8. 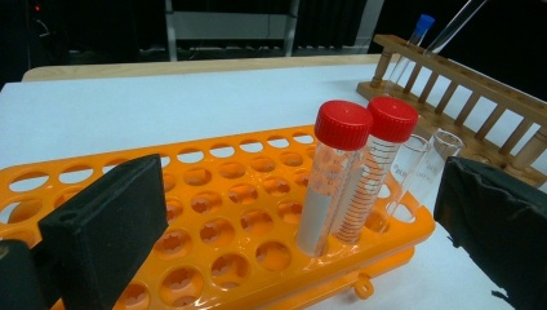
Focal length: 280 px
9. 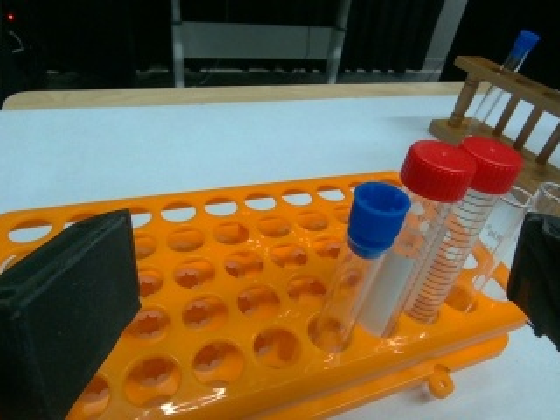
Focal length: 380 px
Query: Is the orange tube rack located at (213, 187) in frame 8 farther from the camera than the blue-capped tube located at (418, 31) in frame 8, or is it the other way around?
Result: The blue-capped tube
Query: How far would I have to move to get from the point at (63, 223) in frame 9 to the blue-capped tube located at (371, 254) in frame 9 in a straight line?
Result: About 150 mm
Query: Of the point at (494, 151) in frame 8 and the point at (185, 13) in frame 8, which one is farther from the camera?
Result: The point at (185, 13) in frame 8
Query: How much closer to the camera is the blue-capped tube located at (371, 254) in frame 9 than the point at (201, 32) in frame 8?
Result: 1535 mm
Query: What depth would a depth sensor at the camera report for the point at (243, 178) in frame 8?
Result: About 181 mm
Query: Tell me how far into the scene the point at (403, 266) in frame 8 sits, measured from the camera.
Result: About 202 mm
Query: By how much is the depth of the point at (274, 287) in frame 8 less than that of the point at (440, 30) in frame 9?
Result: 2438 mm
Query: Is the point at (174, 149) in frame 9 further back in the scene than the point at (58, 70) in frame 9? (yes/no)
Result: No
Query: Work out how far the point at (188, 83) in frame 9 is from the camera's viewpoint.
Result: About 1992 mm
